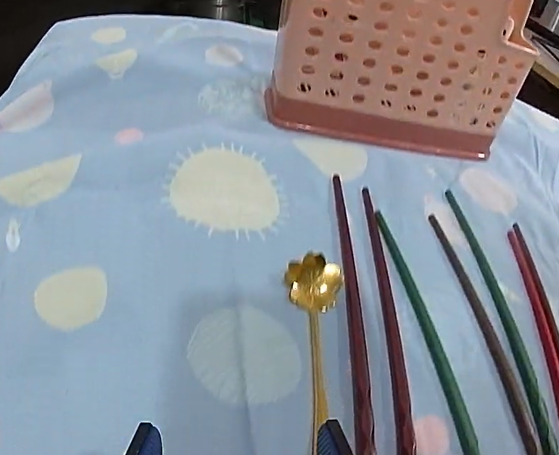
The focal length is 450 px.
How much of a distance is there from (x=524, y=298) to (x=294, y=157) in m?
0.166

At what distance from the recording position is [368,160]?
0.980ft

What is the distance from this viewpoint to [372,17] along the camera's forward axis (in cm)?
25.6

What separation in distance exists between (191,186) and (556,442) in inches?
9.25

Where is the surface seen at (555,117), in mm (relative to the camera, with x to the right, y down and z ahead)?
(473, -211, 649)

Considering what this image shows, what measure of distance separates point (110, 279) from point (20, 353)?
0.175ft

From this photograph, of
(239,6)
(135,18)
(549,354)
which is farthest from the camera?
(239,6)

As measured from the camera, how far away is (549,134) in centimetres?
39.5

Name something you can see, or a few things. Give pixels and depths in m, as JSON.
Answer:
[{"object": "gold spoon", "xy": [315, 345], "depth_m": 0.191}]

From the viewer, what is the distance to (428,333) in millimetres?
204

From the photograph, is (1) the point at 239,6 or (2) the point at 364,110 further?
(1) the point at 239,6

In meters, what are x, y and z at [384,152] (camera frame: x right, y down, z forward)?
(0.074, -0.054, 0.309)

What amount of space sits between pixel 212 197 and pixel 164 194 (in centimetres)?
2.5

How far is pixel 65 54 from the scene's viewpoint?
13.51 inches

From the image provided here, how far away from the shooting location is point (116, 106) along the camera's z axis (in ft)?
0.969

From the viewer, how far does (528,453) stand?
0.552 feet

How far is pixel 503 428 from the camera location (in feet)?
0.579

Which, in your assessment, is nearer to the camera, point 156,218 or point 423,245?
point 156,218
